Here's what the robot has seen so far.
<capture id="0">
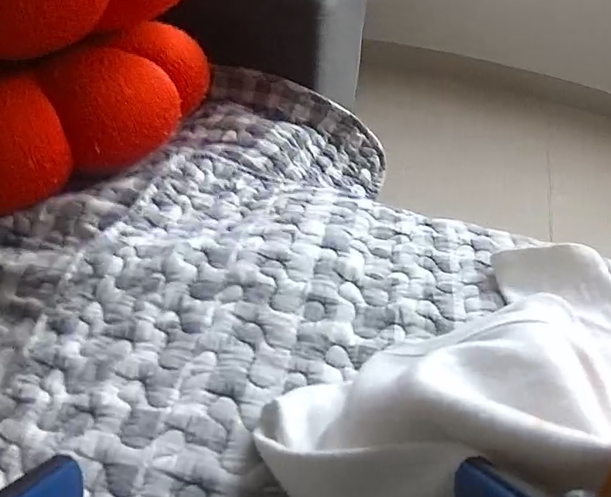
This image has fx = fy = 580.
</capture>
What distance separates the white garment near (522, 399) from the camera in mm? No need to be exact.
162 millimeters.
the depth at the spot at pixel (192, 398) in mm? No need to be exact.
265 millimeters.
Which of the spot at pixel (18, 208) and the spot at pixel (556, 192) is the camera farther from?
The spot at pixel (556, 192).
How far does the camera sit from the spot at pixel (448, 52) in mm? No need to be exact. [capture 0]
1999 millimeters.
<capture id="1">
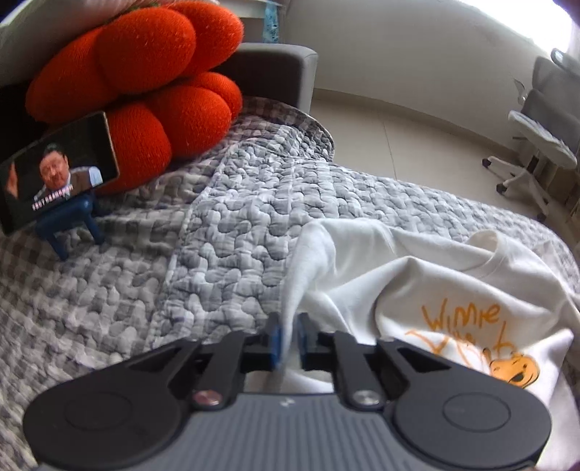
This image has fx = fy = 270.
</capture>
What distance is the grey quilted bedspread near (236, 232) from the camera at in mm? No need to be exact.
239 millimeters.
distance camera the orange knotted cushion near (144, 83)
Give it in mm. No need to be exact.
249 millimeters.
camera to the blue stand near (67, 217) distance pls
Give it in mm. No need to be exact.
207 millimeters.
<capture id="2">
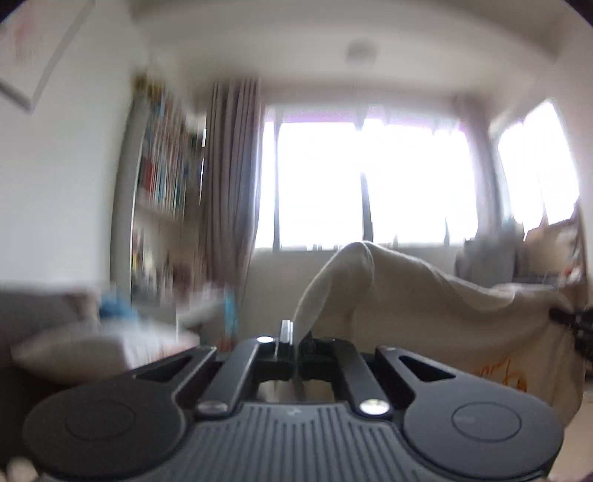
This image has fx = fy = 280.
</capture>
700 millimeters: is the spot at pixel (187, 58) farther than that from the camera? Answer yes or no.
Yes.
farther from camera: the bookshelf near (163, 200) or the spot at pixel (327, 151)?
The spot at pixel (327, 151).
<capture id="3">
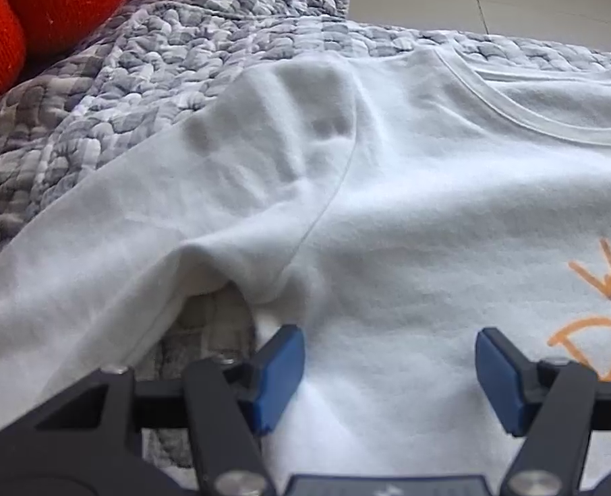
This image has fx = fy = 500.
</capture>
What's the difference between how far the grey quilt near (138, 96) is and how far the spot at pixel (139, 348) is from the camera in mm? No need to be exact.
107 millimeters.
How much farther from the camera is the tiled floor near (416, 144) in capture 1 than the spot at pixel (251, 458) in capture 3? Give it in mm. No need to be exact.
1350 millimeters.
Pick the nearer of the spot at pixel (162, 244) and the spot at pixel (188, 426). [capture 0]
The spot at pixel (188, 426).
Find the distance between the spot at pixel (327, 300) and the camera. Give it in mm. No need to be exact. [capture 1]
170 millimeters.
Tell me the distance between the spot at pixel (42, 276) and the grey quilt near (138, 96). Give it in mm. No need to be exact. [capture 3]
134 millimeters.
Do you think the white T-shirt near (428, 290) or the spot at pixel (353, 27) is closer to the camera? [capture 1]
The white T-shirt near (428, 290).
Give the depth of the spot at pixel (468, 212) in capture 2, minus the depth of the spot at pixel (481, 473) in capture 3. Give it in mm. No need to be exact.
2187 millimeters.
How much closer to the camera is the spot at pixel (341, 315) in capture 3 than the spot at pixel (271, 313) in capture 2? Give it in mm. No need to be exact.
2082 millimeters.
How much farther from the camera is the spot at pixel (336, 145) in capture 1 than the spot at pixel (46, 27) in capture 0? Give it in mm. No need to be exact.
908 millimeters.
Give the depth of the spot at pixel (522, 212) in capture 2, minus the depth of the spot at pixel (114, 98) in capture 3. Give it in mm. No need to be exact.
1767 millimeters.
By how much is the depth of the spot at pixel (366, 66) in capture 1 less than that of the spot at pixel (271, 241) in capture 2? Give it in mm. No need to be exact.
826 millimeters.
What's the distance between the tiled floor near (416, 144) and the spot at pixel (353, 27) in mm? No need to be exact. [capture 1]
946 millimeters.
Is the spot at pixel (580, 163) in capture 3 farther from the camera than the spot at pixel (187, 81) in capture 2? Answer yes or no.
No.
